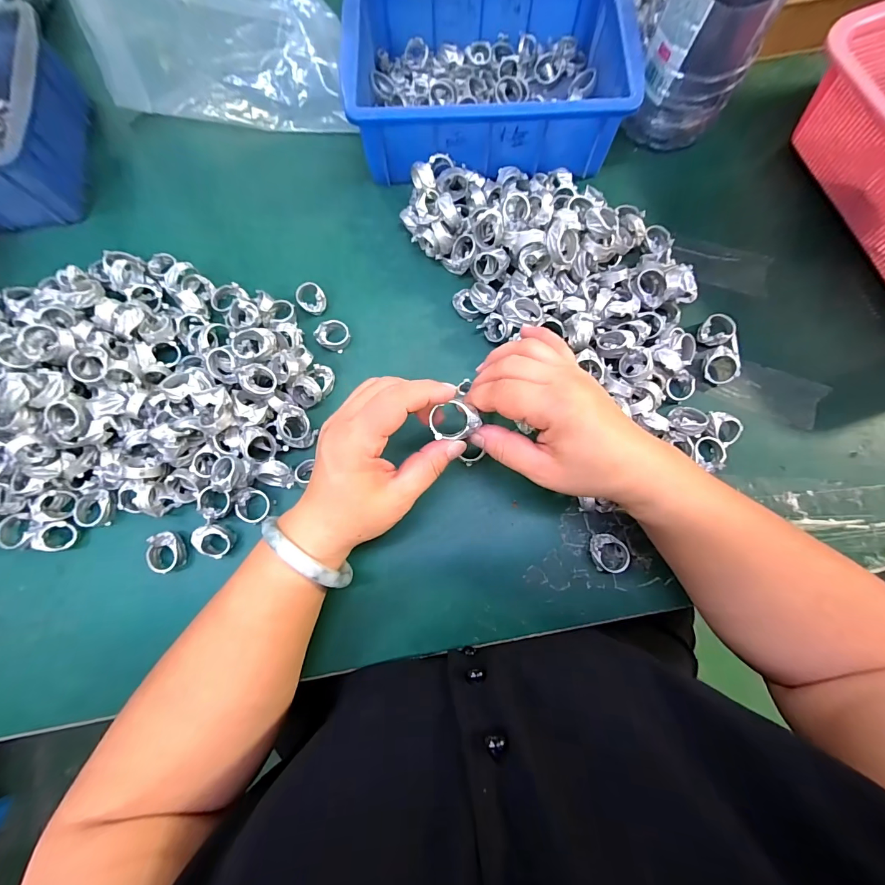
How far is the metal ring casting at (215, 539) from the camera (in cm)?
29.5
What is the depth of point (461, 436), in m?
0.234
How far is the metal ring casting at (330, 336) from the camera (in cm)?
33.4
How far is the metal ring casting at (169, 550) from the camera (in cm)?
29.4
